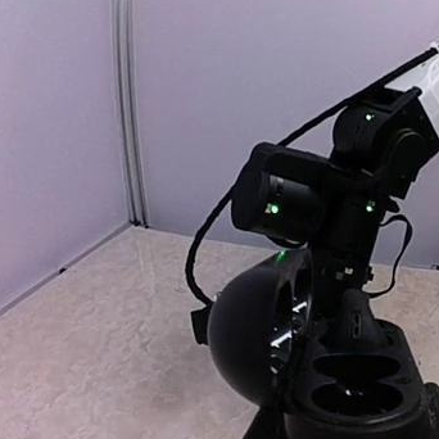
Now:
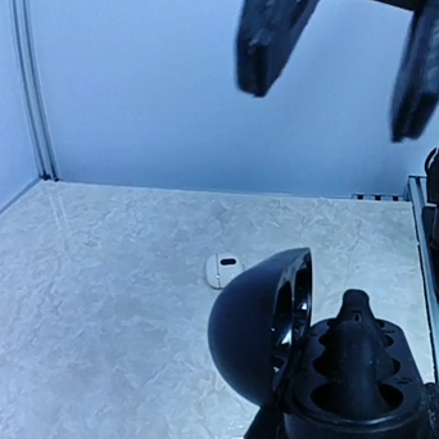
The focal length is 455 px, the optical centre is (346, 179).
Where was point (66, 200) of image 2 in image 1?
[157, 247]
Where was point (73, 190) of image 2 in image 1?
[164, 239]
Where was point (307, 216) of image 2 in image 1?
[389, 283]
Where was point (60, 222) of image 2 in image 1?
[151, 267]
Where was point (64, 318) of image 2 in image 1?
[153, 355]
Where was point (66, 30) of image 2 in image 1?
[168, 88]
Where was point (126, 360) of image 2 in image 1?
[211, 398]
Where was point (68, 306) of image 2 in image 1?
[157, 344]
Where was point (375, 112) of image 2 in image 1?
out of view
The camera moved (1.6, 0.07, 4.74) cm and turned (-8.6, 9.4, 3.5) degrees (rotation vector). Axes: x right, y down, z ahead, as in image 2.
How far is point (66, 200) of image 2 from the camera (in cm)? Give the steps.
Same point in image 1: (157, 247)
Lens distortion: too large to triangulate
Depth by eye ≈ 69.0 cm
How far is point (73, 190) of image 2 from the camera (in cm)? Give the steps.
Same point in image 1: (164, 239)
Lens distortion: too large to triangulate
Depth by eye ≈ 72.3 cm
